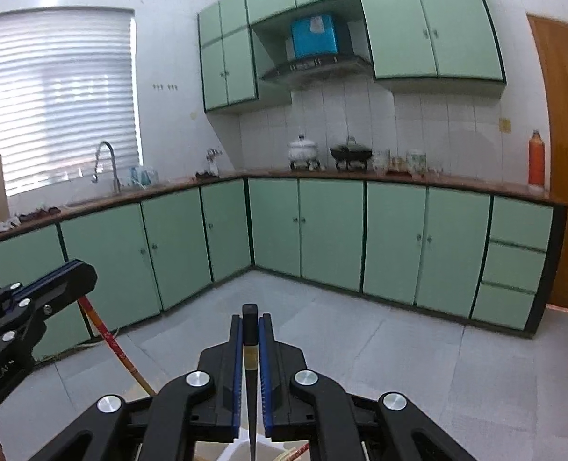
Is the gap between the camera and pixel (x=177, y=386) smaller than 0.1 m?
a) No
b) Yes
b
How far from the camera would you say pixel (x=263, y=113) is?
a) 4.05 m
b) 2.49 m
b
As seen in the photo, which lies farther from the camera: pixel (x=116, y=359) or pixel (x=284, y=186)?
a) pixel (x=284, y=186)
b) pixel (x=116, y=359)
a
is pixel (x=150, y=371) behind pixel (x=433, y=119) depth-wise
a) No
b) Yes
a
